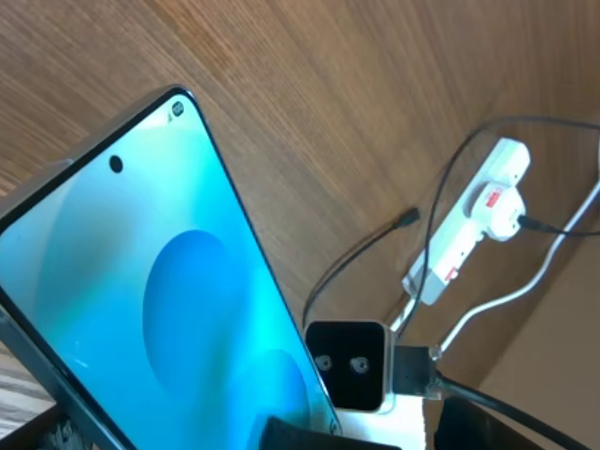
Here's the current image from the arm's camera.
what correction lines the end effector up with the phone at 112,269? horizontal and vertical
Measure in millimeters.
28 left and 31 up

